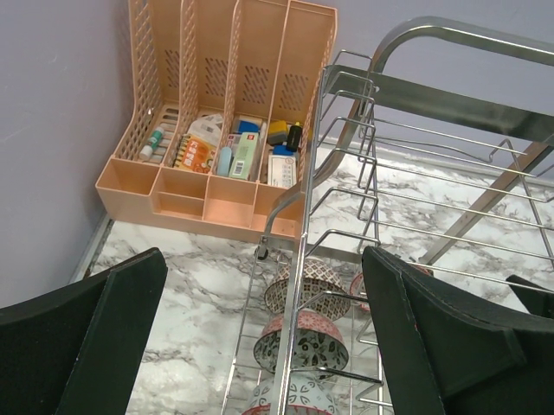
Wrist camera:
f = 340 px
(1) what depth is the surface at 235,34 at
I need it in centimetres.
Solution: 57.2
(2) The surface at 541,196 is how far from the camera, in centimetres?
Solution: 79.1
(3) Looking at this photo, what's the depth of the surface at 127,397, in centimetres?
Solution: 11.4
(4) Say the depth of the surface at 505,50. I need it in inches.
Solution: 10.7
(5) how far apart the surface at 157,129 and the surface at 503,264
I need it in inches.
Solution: 29.2
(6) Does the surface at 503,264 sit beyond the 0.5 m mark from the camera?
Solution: yes
